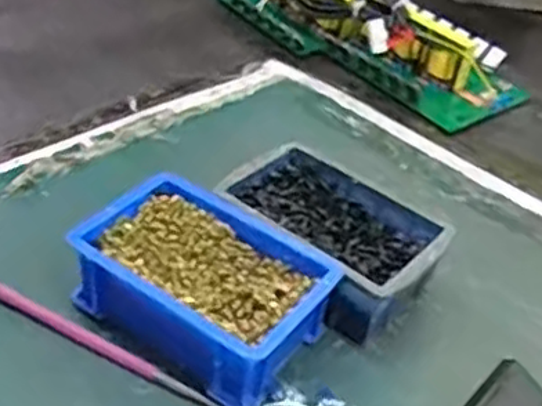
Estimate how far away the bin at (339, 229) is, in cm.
54.8
